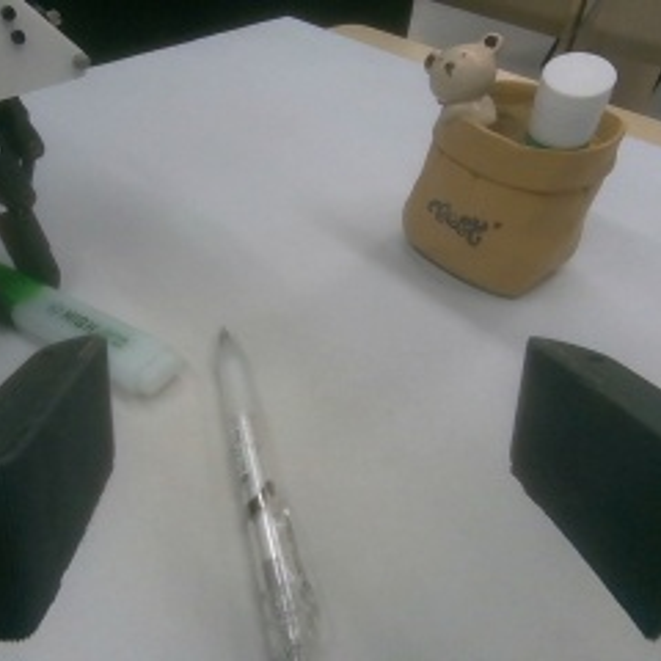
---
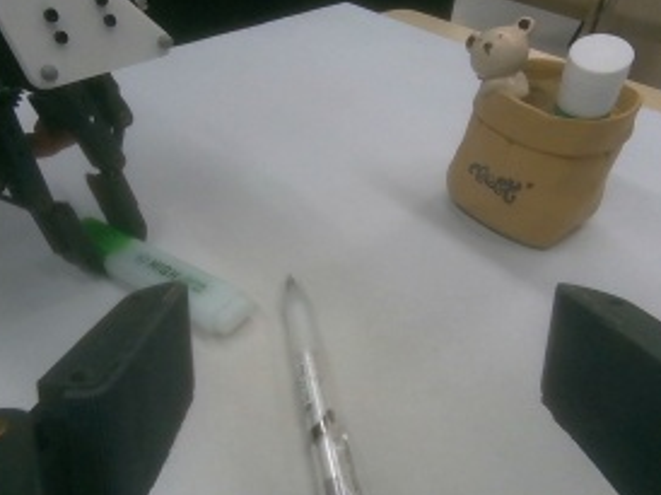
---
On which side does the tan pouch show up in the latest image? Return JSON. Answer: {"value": "right"}
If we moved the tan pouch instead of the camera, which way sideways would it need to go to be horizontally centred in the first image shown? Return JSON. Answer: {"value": "left"}
